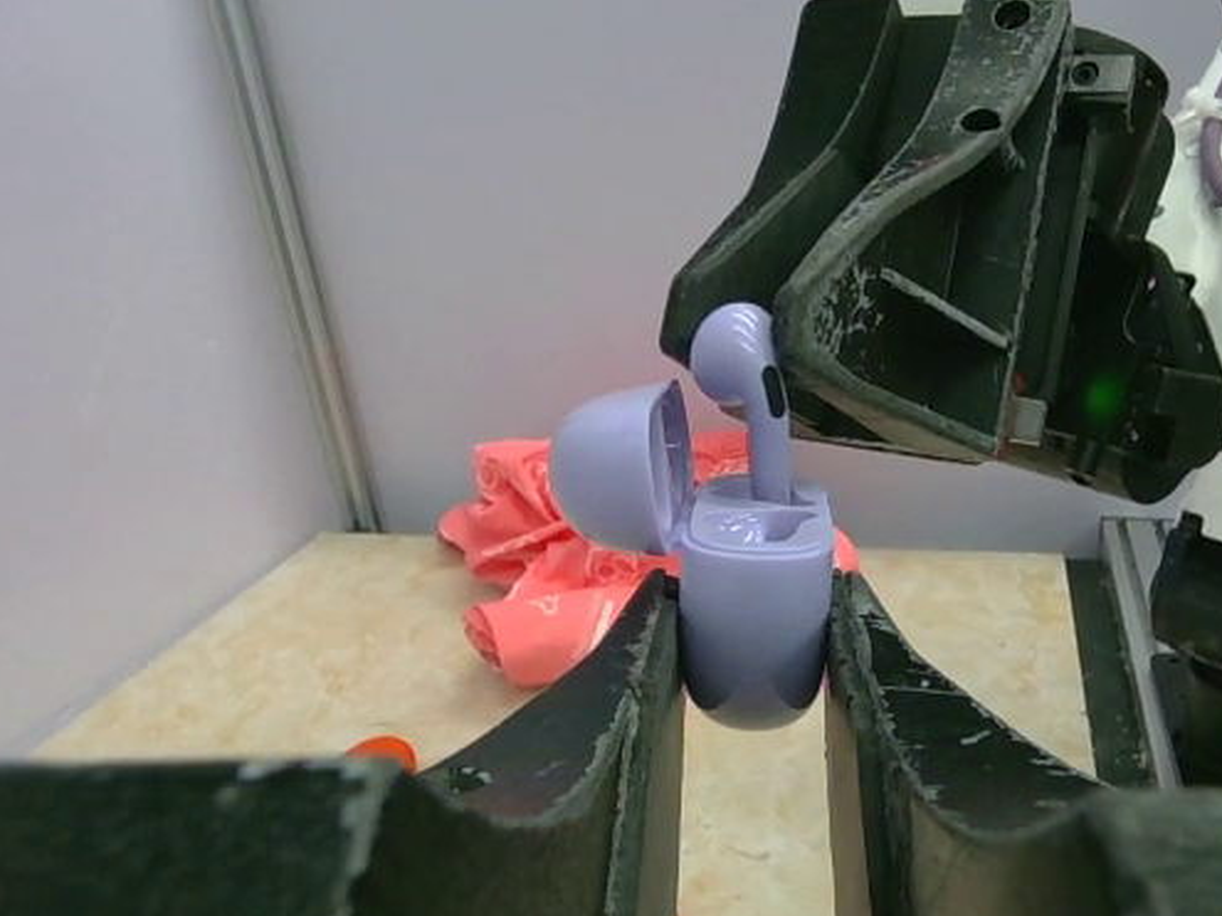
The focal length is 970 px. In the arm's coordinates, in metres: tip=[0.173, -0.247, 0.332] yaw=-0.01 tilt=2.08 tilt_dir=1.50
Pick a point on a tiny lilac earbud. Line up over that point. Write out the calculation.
Tiny lilac earbud: pixel (731, 346)
Going straight down, the gripper lands at: (759, 597)
Gap right in the picture ≈ 0.001 m
Gap up in the picture ≈ 0.005 m
Picture right, in the arm's axes = (cos(yaw), sin(yaw)) = (cos(-0.01), sin(-0.01)) = (1.000, -0.010)
Picture up, in the arm's axes = (-sin(yaw), cos(yaw)) = (0.010, 1.000)
Move = gap right * picture right + gap up * picture up = 0.001 * (1.000, -0.010) + 0.005 * (0.010, 1.000) = (0.001, 0.005) m
Goal = tip + move = (0.173, -0.247) + (0.001, 0.005) = (0.174, -0.242) m
Distance to move = sqrt(0.001^2 + 0.005^2) = 0.005 m
Lined up before moving (within 0.02 m)? 0.005 < 0.02, so yes
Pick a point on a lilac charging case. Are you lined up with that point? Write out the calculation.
Lilac charging case: pixel (754, 556)
Going straight down, the gripper lands at: (759, 597)
Gap right in the picture ≈ 0.002 m
Gap up in the picture ≈ -0.026 m (measured in the arm's xy plane; from this camera angle, the point appears above the landing spot)
Picture right, in the arm's axes = (cos(yaw), sin(yaw)) = (cos(-0.01), sin(-0.01)) = (1.000, -0.010)
Picture up, in the arm's axes = (-sin(yaw), cos(yaw)) = (0.010, 1.000)
Move = gap right * picture right + gap up * picture up = 0.002 * (1.000, -0.010) + (-0.026) * (0.010, 1.000) = (0.002, -0.026) m
Goal = tip + move = (0.173, -0.247) + (0.002, -0.026) = (0.175, -0.273) m
Distance to move = sqrt(0.002^2 + (-0.026)^2) = 0.026 m
Lined up (within 0.02 m)? 0.026 >= 0.02, so no
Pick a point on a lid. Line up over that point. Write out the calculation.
Lid: pixel (623, 482)
Going straight down, the gripper lands at: (759, 597)
Gap right in the picture ≈ -0.014 m
Gap up in the picture ≈ -0.020 m (measured in the arm's xy plane; from this camera angle, the point appears above the landing spot)
Picture right, in the arm's axes = (cos(yaw), sin(yaw)) = (cos(-0.01), sin(-0.01)) = (1.000, -0.010)
Picture up, in the arm's axes = (-sin(yaw), cos(yaw)) = (0.010, 1.000)
Move = gap right * picture right + gap up * picture up = -0.014 * (1.000, -0.010) + (-0.020) * (0.010, 1.000) = (-0.014, -0.020) m
Goal = tip + move = (0.173, -0.247) + (-0.014, -0.020) = (0.159, -0.267) m
Distance to move = sqrt((-0.014)^2 + (-0.020)^2) = 0.024 m
Lined up before moving (within 0.02 m)? 0.024 >= 0.02, so no
